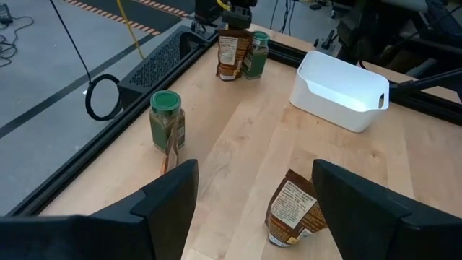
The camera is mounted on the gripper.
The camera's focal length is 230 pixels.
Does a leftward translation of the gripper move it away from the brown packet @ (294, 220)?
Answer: yes
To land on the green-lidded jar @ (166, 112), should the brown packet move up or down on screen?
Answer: up
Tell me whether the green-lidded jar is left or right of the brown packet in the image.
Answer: left
